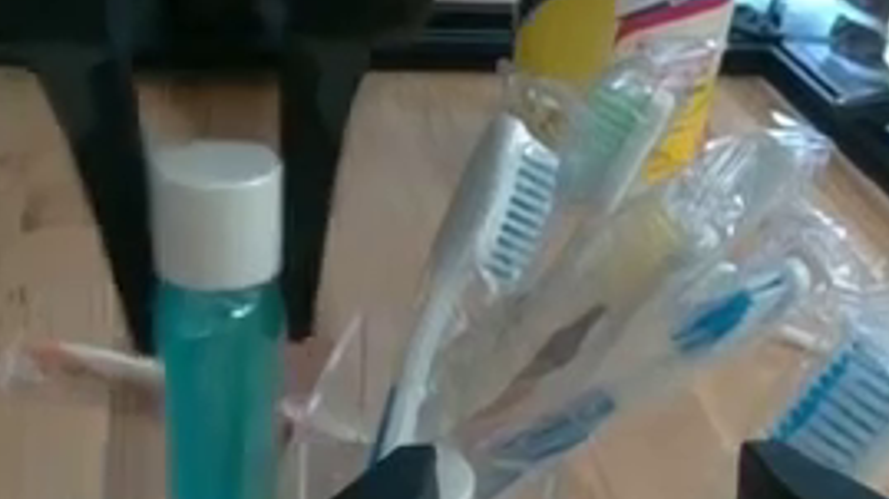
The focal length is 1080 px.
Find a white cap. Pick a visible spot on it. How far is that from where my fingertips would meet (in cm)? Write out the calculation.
Where the fingertips would meet: pixel (607, 479), depth ≈ 10.9 cm
White cap: pixel (213, 176), depth ≈ 18.1 cm
Forward = object depth - fingertip depth = 18.1 - 10.9 = 7.2 cm
Right of the fingertips ≈ -6.0 cm
Down from the fingertips ≈ -3.9 cm
Total distance = √(forward² + right² + down²) = √(7.2² + (-6.0)² + (-3.9)²) = 10.2 cm
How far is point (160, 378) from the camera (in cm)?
39.5
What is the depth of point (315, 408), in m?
0.393
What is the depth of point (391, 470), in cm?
9.8
